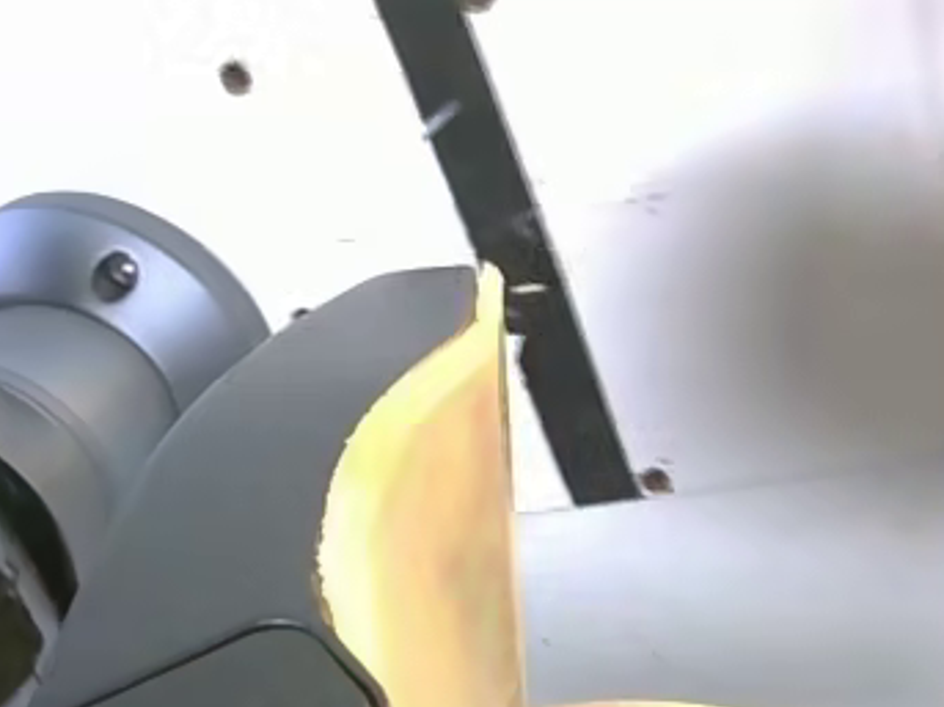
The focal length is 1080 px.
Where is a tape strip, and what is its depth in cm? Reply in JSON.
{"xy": [505, 224], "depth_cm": 26.5}
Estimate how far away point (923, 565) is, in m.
0.290
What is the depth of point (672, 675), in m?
0.332
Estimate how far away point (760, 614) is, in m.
0.312
